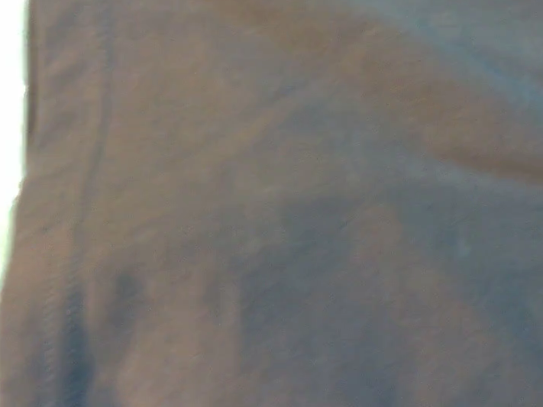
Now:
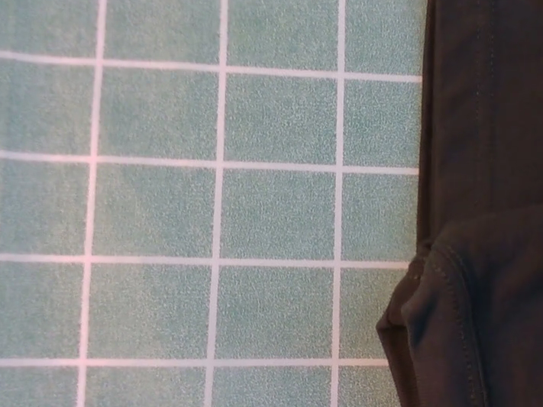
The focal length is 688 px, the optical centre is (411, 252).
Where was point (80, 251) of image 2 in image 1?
out of view
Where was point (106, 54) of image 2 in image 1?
out of view
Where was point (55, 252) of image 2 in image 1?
out of view
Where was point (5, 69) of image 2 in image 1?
out of view
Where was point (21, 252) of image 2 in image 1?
out of view
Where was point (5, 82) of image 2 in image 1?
out of view
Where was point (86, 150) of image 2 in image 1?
out of view
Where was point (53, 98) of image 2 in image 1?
out of view
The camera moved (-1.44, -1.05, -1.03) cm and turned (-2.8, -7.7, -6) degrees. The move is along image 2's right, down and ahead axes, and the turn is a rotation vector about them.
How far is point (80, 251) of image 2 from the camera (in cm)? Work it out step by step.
Match in image 1: out of view, so can't triangulate
Depth ≈ 26.9 cm
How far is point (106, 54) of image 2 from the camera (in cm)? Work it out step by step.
Match in image 1: out of view, so can't triangulate
Depth ≈ 27.7 cm
